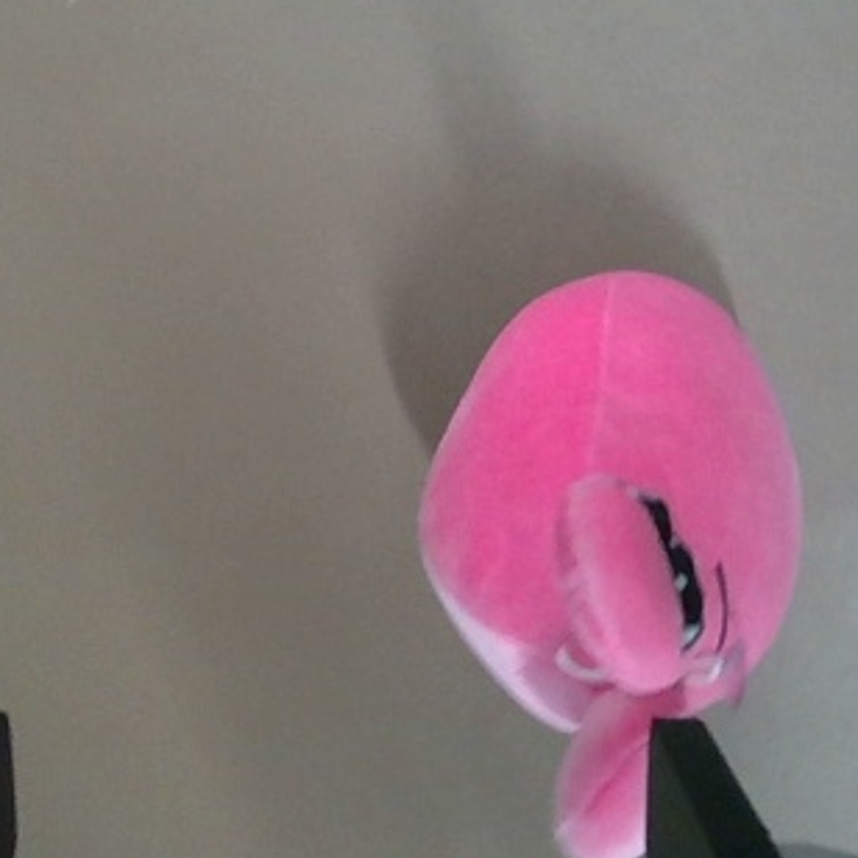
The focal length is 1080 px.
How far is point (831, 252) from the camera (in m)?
0.441
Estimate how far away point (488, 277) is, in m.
0.474
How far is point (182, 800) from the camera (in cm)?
59.4
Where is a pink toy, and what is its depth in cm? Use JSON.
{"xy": [611, 497], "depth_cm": 30.5}
